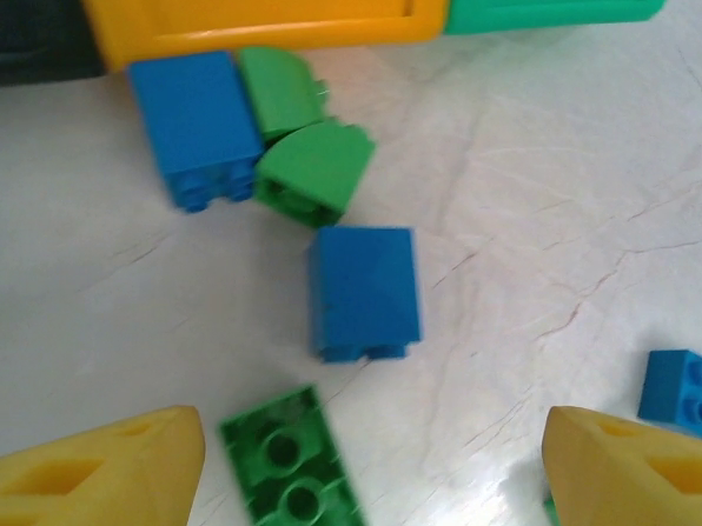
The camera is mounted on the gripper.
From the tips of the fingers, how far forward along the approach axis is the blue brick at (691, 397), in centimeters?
7.5 centimeters
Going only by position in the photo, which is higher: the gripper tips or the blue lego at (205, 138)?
The blue lego at (205, 138)
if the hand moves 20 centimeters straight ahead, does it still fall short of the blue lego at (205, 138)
No
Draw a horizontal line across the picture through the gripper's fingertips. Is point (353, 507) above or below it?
Below
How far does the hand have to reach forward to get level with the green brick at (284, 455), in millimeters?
31 millimeters
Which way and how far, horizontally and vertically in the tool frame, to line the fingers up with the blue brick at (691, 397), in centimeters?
Right by 13.1 centimeters and down by 6.1 centimeters
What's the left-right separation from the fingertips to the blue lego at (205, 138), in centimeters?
Left by 5.2 centimeters
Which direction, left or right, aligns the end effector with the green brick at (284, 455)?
Left
